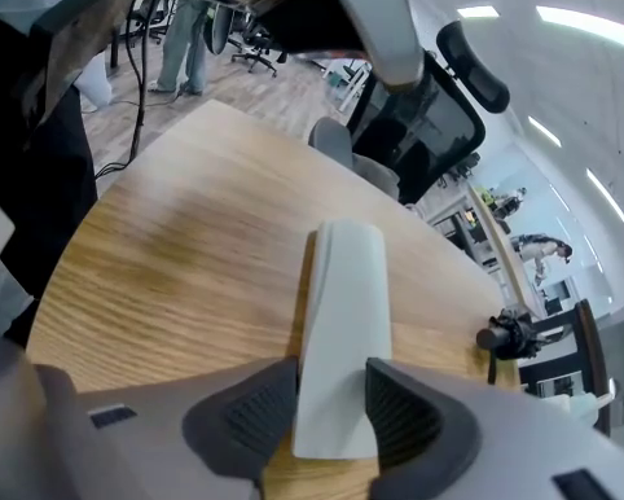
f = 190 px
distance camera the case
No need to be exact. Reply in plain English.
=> I'd say 0.13 m.
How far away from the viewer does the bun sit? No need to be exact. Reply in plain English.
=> I don't see any bun in this image.
